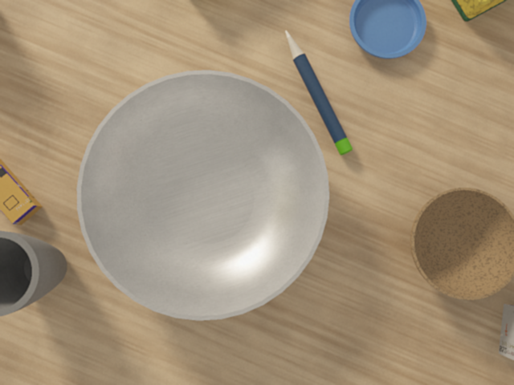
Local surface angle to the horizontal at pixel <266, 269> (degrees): 48
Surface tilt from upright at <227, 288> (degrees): 42
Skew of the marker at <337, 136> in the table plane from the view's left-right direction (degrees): 64
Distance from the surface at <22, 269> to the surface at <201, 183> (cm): 15.6
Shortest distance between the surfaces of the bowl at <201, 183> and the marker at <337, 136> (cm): 3.8
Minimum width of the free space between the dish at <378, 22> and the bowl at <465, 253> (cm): 12.0
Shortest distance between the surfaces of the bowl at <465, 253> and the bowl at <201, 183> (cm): 6.9
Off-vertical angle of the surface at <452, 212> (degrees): 50
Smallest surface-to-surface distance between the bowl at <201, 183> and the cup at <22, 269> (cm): 2.6
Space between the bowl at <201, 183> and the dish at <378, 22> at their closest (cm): 9.6
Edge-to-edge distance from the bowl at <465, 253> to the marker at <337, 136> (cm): 7.1
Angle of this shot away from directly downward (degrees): 6
